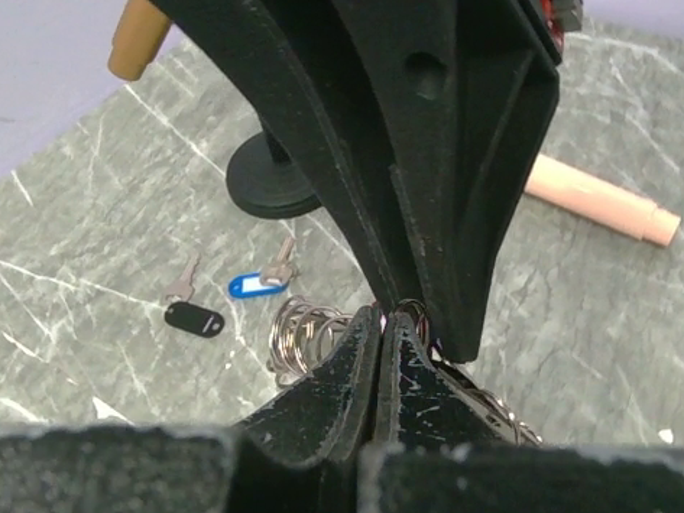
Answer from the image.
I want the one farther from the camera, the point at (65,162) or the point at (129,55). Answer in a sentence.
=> Of the point at (65,162) and the point at (129,55), the one with the larger depth is the point at (65,162).
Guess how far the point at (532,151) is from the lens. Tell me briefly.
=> The point at (532,151) is at a depth of 161 mm.
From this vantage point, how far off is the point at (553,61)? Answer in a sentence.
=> Measured from the camera, the point at (553,61) is 155 mm away.
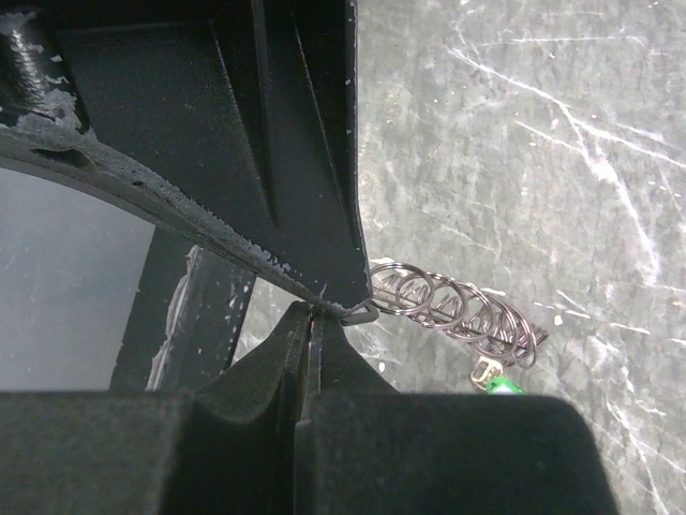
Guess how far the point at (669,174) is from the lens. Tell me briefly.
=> The point at (669,174) is at a depth of 355 mm.
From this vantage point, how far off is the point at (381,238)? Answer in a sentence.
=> Measured from the camera, the point at (381,238) is 406 mm away.
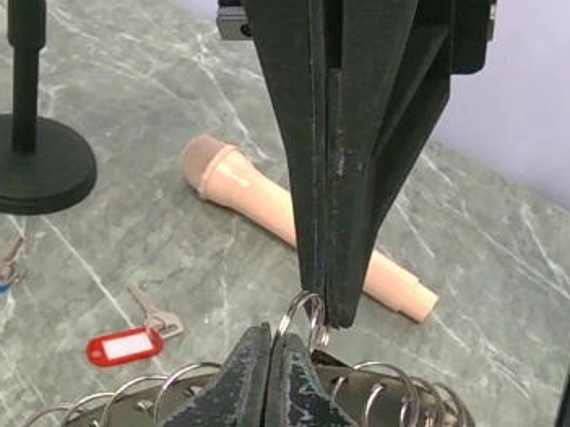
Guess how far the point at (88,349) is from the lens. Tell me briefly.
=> The point at (88,349) is at a depth of 443 mm.
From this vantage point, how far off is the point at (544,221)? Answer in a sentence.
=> Measured from the camera, the point at (544,221) is 711 mm away.
